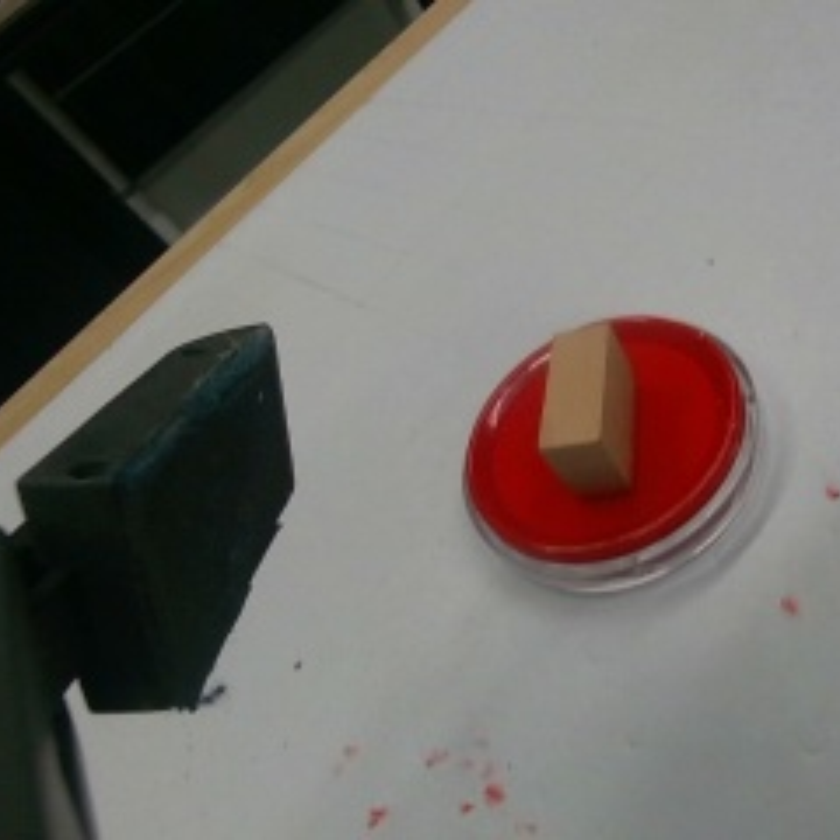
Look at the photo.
Please say which way the red ink dish at x=600, y=544 must be moved horizontally for it to be centred in this photo. left
Please state how far the wooden block at x=586, y=435 has to travel left/right, up/down and forward/back, in directions relative to the camera, to get to the red ink dish at x=600, y=544. Report lengths in mm. A rough figure will do. Use signs: + is right and up and forward. (4, -25, 9)
